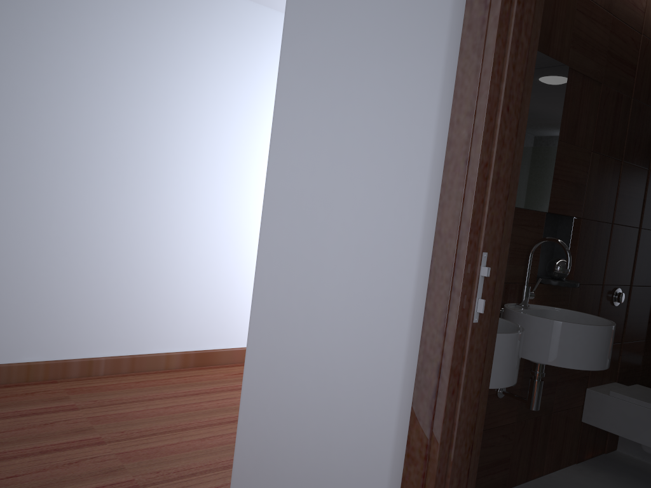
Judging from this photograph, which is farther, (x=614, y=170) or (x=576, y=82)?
(x=614, y=170)

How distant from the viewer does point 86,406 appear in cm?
291

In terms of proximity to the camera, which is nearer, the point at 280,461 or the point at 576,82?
the point at 280,461

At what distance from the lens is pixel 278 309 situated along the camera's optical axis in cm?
162

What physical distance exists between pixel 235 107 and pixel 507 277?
7.28 ft

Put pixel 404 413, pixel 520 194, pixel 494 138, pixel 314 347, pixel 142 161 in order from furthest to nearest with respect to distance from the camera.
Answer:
pixel 142 161 → pixel 520 194 → pixel 314 347 → pixel 404 413 → pixel 494 138

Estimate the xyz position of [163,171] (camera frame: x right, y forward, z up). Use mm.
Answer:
(-1011, 3508, 449)

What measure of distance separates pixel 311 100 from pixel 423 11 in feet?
1.37

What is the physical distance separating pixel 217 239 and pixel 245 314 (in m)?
0.59

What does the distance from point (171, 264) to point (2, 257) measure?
95cm

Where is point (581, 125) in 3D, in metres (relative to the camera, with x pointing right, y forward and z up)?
(1.17, 2.57, 0.54)

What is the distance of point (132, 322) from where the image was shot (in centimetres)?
351

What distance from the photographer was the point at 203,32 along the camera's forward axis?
356 cm

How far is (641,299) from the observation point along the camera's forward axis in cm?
318

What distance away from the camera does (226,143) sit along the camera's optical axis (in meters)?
3.75

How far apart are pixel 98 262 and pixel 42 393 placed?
0.78 metres

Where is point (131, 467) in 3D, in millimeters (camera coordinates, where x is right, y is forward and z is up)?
(-804, 2342, -931)

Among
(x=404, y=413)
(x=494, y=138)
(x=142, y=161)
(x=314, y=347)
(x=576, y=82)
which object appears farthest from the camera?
(x=142, y=161)

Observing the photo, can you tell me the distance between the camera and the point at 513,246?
7.73 feet

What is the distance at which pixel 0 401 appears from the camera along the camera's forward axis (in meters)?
2.85

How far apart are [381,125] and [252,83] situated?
8.82 ft

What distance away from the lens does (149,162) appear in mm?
3446
